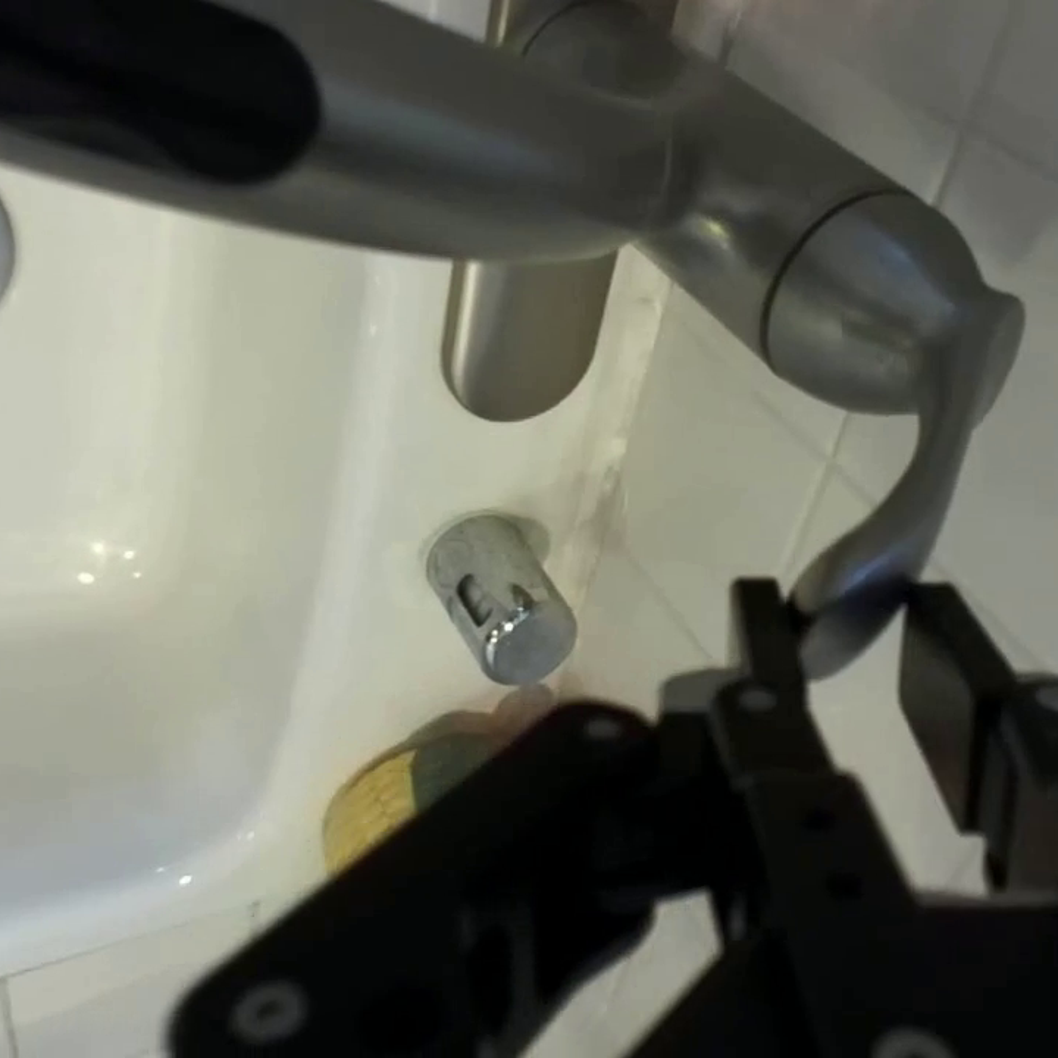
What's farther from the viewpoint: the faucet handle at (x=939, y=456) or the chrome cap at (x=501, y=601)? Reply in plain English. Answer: Of the pair the faucet handle at (x=939, y=456) and the chrome cap at (x=501, y=601), the one farther out is the chrome cap.
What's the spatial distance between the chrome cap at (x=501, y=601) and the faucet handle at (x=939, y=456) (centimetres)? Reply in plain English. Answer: The 3D distance between the chrome cap at (x=501, y=601) and the faucet handle at (x=939, y=456) comes to 26.3 cm.
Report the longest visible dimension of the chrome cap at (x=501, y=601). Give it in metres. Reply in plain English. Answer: The span of the chrome cap at (x=501, y=601) along its longest direction is 0.076 m.
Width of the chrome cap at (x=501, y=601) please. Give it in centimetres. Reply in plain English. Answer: Measured across, the chrome cap at (x=501, y=601) comes to 4.2 cm.
